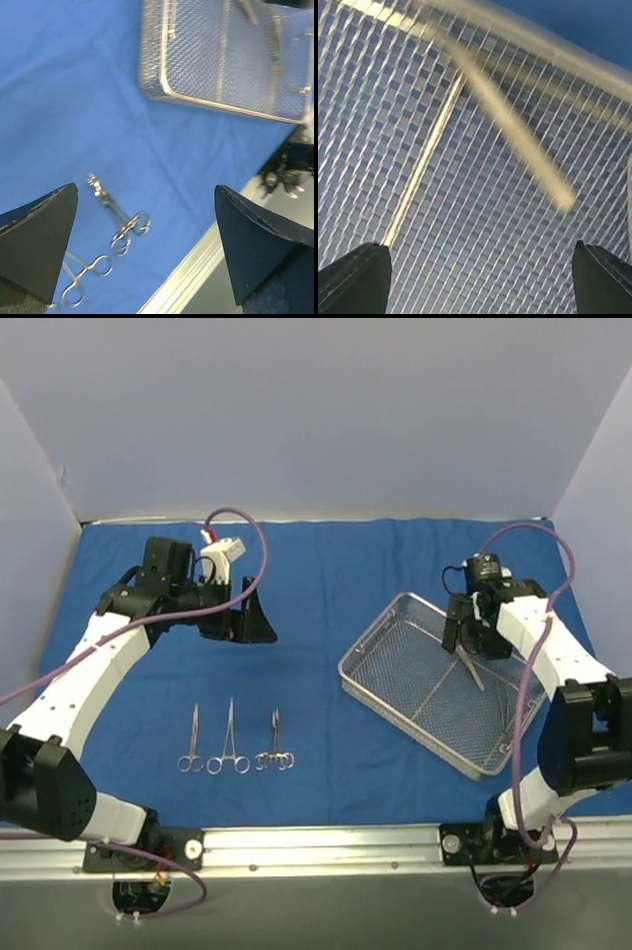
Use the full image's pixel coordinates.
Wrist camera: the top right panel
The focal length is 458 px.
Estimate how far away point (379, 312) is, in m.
0.138
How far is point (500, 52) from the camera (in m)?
0.195
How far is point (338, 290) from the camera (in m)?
0.100
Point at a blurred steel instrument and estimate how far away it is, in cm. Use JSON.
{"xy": [507, 133], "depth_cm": 21.5}
